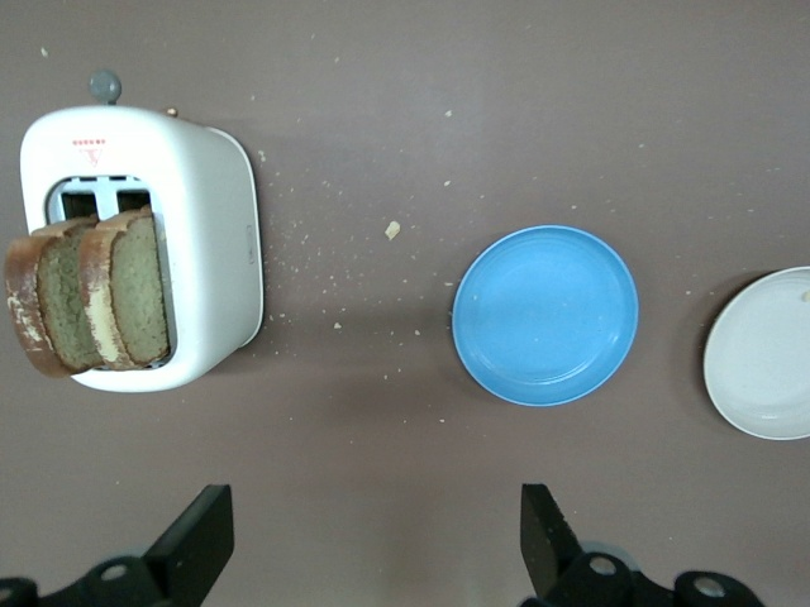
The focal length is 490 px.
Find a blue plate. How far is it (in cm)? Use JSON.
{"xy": [547, 302], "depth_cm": 53.9}
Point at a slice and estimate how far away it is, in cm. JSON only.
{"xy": [43, 300], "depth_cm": 31.2}
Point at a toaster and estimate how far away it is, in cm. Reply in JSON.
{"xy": [103, 161], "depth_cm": 35.7}
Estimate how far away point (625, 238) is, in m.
0.530
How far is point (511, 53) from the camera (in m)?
0.491
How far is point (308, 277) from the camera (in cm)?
53.8
